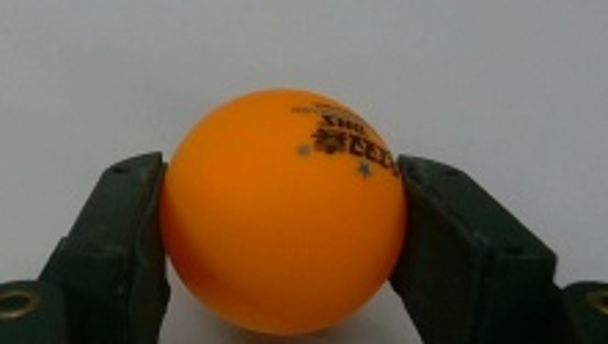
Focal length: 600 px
The point at [26, 48] is more remote from the camera than the point at [546, 265] by 0.078 m.
Given the point at [554, 235] and the point at [37, 312], the farther one from the lens is the point at [554, 235].
From where the picture was taken, the point at [350, 301] is about 0.087 m away.
The 3D distance between the point at [37, 312] and the point at [546, 265] comes to 0.059 m.
The photo places the point at [248, 342] at a depth of 0.122 m.
The point at [259, 320] lies at roughly 0.086 m from the camera.
Measured in 3D, the distance from the point at [259, 320] to the point at [554, 235] is 0.090 m.
